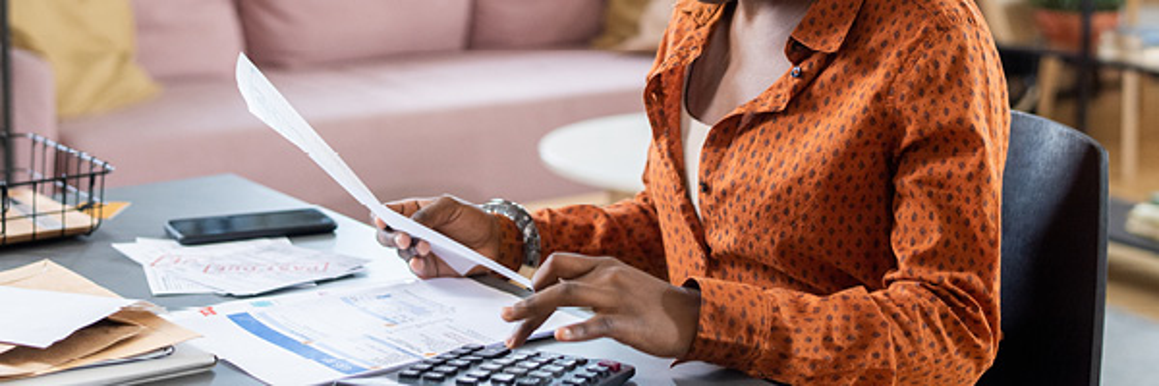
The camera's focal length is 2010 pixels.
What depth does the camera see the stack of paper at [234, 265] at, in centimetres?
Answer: The range from the camera to the stack of paper at [234, 265] is 170.8 centimetres.
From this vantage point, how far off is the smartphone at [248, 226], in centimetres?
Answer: In camera coordinates, the smartphone at [248, 226] has a depth of 182.1 centimetres.
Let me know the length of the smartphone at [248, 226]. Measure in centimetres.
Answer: At its longest, the smartphone at [248, 226] measures roughly 15.3 centimetres.
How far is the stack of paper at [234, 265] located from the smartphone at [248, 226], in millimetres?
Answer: The smartphone at [248, 226] lies at a distance from the stack of paper at [234, 265] of about 117 millimetres.
